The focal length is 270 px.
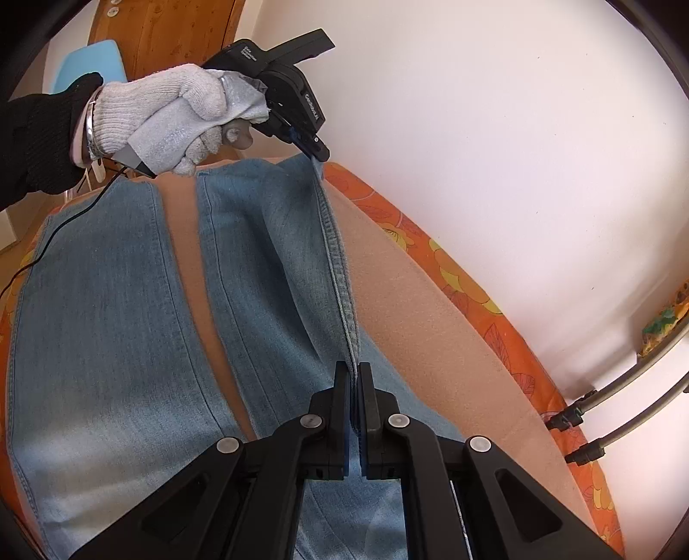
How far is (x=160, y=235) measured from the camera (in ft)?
0.781

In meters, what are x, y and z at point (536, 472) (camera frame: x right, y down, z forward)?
(0.194, 0.179, 0.176)

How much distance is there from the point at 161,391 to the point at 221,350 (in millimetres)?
60

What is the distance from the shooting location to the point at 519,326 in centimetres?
31.2

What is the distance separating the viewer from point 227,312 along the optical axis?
208mm

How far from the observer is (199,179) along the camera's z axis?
1.131ft

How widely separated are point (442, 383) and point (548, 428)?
6.42 inches

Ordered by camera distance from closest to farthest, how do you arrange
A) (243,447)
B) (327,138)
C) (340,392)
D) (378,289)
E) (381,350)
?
(243,447) → (340,392) → (381,350) → (378,289) → (327,138)

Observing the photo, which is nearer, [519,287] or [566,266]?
[566,266]

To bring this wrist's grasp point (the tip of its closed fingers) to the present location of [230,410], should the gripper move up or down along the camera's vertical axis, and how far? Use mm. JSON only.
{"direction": "down", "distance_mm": 39}

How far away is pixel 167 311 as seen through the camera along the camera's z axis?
0.185 m

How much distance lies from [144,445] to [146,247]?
202 millimetres

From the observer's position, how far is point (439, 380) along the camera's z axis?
228 millimetres

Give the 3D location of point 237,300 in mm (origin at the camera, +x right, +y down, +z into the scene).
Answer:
(-96, 2, 218)

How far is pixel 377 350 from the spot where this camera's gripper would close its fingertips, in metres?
0.102

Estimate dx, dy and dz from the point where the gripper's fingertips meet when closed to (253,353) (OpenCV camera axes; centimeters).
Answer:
(-7.3, 0.6, 6.2)

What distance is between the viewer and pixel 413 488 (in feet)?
0.163

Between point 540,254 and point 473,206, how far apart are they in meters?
0.110

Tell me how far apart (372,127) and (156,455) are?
0.495 m

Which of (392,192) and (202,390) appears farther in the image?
(392,192)

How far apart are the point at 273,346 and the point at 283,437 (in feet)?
0.448

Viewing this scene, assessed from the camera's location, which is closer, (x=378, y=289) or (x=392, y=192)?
(x=378, y=289)

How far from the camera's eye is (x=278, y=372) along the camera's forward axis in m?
0.187

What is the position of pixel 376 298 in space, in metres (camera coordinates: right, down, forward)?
(0.030, 0.000, 0.276)

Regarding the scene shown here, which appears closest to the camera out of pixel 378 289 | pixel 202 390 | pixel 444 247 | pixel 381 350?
pixel 202 390

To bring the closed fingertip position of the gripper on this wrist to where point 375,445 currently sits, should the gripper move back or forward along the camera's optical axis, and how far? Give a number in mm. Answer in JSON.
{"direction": "back", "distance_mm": 59}

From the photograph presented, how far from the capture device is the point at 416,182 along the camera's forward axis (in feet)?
1.216
